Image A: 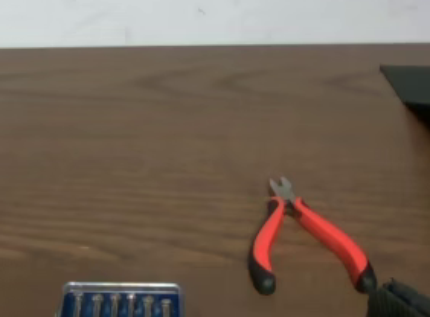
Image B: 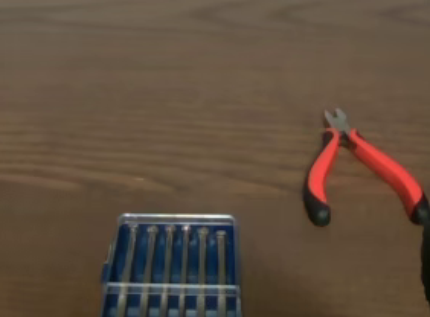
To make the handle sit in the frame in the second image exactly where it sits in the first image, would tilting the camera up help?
Yes.
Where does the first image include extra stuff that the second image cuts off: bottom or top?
Top.
